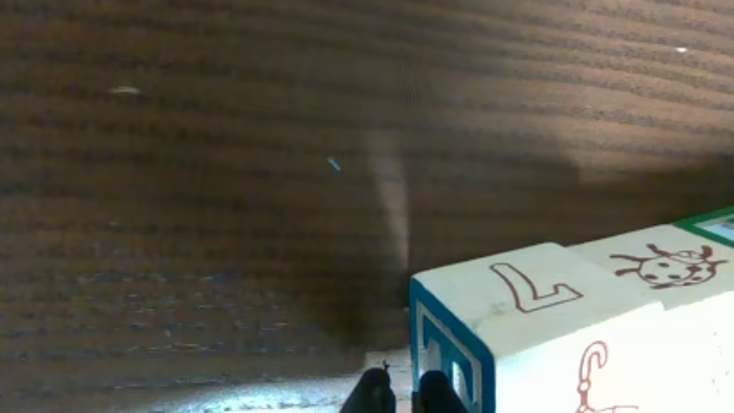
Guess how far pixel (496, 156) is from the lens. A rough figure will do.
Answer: 0.10 meters.
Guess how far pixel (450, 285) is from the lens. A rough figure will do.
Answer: 0.10 meters.
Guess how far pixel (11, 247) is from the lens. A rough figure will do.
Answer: 0.08 meters.
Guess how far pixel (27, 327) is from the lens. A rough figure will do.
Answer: 0.08 meters.
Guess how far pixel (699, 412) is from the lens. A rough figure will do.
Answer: 0.09 meters.
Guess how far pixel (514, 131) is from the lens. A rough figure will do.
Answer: 0.10 meters.
